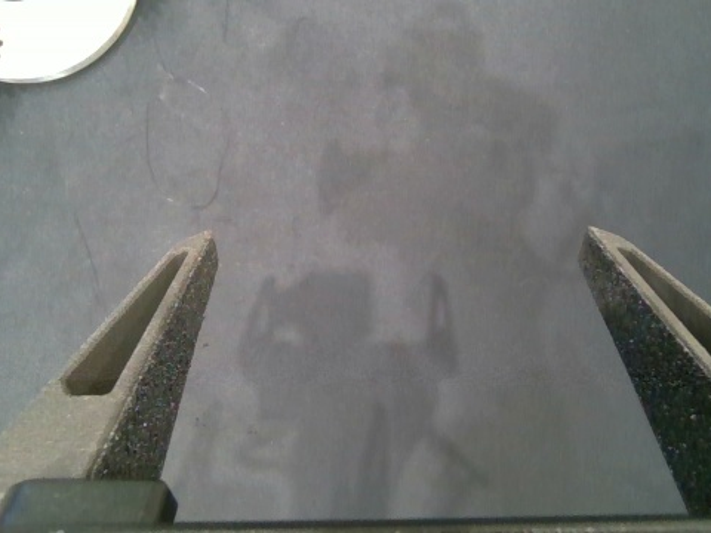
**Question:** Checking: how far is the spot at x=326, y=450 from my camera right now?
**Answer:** about 29.0 centimetres

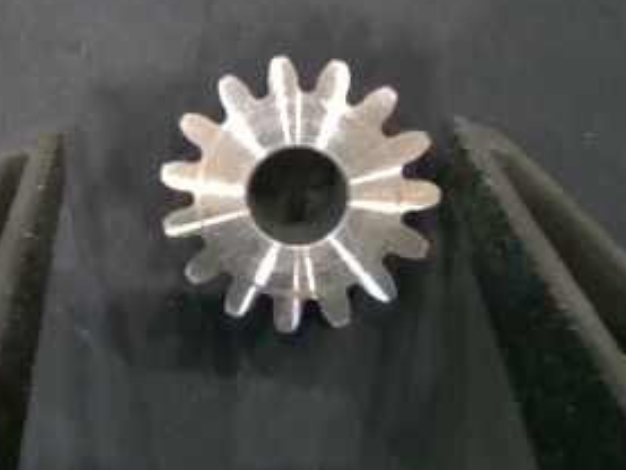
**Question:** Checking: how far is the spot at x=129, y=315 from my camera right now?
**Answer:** about 13.9 centimetres

